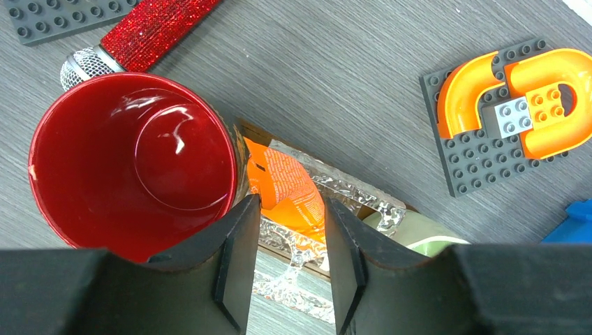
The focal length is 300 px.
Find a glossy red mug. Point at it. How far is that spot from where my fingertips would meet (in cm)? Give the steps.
Where the fingertips would meet: pixel (289, 205), depth ≈ 14.9 cm
Glossy red mug: pixel (138, 153), depth ≈ 25.0 cm
Ahead = object depth − fingertip depth = 25.0 − 14.9 = 10.1 cm
Right of the fingertips ≈ -12.8 cm
Down from the fingertips ≈ -3.1 cm
Straight-line distance = √(ahead² + right² + down²) = √(10.1² + (-12.8)² + (-3.1)²) = 16.6 cm
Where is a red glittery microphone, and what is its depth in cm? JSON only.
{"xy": [161, 20], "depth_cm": 24.2}
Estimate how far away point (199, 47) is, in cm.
28.0
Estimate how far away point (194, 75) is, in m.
0.282
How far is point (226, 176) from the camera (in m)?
0.263
